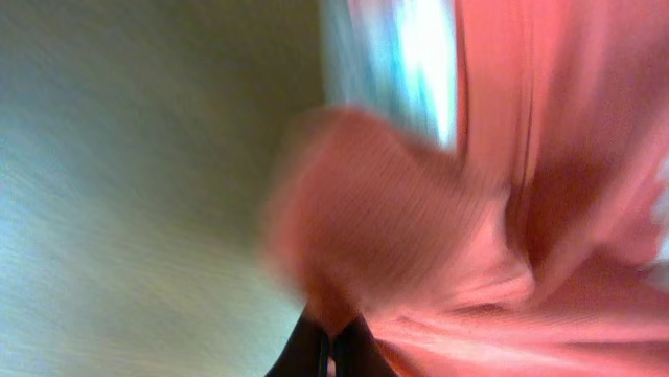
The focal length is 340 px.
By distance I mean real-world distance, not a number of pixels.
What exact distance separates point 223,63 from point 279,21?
0.017m

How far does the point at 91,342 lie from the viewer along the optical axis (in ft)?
0.315

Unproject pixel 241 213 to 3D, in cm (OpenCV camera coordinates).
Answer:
(-2.6, 0.6, 9.3)

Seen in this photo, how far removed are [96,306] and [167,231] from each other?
30 mm

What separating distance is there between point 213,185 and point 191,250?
0.020 metres

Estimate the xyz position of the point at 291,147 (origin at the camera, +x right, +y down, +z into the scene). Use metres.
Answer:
(-0.012, -0.011, 0.092)

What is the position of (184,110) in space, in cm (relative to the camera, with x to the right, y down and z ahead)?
(-3.7, -1.9, 8.2)

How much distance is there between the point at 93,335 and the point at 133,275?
2.3cm

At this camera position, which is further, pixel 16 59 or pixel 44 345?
pixel 44 345

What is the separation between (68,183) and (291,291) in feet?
0.214

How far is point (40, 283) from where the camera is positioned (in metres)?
0.088

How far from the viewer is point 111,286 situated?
92mm

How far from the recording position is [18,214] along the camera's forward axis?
8.2cm

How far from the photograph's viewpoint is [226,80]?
0.081m

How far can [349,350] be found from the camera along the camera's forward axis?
6.3cm

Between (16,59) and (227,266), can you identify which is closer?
(16,59)

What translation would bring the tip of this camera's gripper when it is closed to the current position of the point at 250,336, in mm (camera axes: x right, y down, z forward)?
(-26, 12, 11)

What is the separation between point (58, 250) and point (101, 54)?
2.00 inches

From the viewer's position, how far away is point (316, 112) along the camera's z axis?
0.092m

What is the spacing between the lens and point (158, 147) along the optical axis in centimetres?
8.3

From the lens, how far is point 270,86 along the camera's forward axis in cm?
8.4

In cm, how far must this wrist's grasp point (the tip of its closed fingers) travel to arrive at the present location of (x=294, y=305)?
1.6
